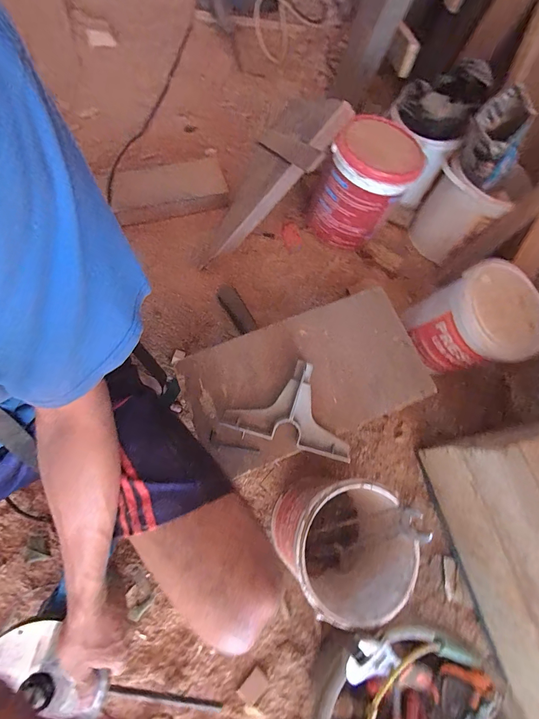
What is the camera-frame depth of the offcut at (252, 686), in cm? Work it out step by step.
Edge pixels: (265, 674), (243, 702)
Real span parallel to the image plane ≈ 5.9 cm
Span in the image = √((265 - 243)² + (702 - 674)²) = 36 px
Focal length ≈ 320 px
Distance = focal length · real span / span in the image = 320 · 5.9 / 36 = 52.4 cm
